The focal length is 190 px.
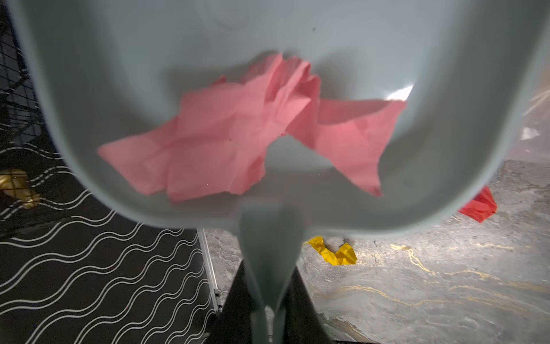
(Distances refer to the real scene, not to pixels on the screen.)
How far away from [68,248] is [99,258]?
50 millimetres

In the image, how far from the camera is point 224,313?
65mm

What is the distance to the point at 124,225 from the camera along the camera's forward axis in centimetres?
39.5

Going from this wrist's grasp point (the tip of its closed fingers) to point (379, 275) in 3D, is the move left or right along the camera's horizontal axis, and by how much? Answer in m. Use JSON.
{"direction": "right", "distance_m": 0.203}

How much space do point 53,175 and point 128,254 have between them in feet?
0.603

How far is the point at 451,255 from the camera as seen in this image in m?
0.316

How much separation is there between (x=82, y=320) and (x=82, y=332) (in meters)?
0.015

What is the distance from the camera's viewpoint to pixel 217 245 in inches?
19.07

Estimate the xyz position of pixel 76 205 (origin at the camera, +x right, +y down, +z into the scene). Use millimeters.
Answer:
(-338, 71, 335)

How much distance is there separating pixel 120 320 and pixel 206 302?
0.743 feet

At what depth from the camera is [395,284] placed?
34.8 centimetres

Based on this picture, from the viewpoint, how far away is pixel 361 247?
0.365m

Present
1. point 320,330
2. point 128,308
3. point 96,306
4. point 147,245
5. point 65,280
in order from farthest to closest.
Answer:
point 147,245 → point 128,308 → point 96,306 → point 65,280 → point 320,330

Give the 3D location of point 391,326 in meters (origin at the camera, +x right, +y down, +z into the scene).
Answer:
(0.223, 0.283, 0.355)

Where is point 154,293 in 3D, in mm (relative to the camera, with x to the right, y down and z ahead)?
(-251, 265, 417)

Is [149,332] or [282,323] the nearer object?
[282,323]

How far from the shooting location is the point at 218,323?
62 millimetres

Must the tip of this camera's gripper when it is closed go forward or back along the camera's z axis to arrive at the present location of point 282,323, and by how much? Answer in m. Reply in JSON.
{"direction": "back", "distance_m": 0.027}

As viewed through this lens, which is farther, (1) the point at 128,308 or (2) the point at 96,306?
(1) the point at 128,308

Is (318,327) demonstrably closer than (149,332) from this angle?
Yes

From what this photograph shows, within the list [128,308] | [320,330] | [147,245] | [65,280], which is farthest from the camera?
[147,245]

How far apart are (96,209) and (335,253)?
46.2 centimetres

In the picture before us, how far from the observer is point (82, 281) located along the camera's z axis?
31.9 centimetres

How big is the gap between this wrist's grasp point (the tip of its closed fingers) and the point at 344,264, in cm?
33.0

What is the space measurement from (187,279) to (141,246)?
154 millimetres

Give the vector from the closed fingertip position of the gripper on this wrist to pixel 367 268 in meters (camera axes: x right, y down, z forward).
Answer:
(0.184, 0.137, 0.269)

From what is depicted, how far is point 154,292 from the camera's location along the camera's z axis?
0.416 meters
